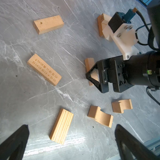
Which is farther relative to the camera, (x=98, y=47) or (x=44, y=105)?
(x=98, y=47)

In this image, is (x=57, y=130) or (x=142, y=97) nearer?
(x=57, y=130)

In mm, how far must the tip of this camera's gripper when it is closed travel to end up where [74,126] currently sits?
137

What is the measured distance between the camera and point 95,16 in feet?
1.111

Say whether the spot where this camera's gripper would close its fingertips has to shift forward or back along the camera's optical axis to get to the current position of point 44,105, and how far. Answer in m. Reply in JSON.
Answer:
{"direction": "forward", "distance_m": 0.096}

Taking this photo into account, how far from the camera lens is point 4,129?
0.148m

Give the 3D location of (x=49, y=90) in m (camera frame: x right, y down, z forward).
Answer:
(-0.071, 0.022, 0.201)

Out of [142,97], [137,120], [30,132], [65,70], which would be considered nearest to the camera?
[30,132]

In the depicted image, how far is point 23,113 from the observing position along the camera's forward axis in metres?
0.167

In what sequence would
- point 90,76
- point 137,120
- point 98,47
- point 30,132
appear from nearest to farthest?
point 30,132 < point 90,76 < point 98,47 < point 137,120

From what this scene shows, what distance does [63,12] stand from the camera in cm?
26.0

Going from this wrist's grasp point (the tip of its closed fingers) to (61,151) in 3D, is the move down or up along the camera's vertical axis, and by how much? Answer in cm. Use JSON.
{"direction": "down", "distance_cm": 9.5}

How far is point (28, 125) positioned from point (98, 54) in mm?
270

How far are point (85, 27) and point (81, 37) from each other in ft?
0.149

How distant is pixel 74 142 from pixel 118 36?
246 millimetres

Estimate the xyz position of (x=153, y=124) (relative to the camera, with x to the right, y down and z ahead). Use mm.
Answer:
(311, 176, 419)

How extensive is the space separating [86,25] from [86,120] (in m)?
0.279

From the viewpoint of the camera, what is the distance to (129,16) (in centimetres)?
18.4

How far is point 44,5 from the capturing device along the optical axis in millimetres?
230

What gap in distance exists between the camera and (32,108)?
0.580ft

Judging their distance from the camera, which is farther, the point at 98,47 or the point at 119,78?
the point at 98,47

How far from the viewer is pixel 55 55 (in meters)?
0.222

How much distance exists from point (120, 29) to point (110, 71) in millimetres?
82

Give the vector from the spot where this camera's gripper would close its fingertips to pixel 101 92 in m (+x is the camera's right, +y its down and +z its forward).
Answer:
(0.056, -0.025, 0.105)

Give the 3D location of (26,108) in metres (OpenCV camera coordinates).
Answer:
(-0.107, 0.053, 0.171)

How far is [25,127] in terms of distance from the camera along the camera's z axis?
0.084 m

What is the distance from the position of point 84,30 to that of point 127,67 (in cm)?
18.5
